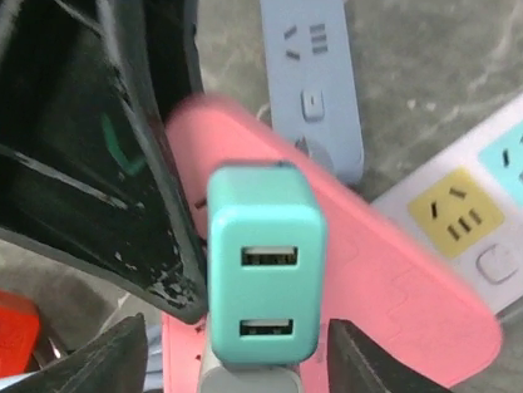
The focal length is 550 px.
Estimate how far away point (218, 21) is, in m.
0.333
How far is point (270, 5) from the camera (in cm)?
29.6
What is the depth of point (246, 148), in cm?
15.3
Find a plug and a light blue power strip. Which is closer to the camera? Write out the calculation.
Plug: pixel (266, 215), depth ≈ 11.7 cm
Light blue power strip: pixel (302, 8), depth ≈ 29.1 cm
Comparison: 11.7 < 29.1
Answer: plug
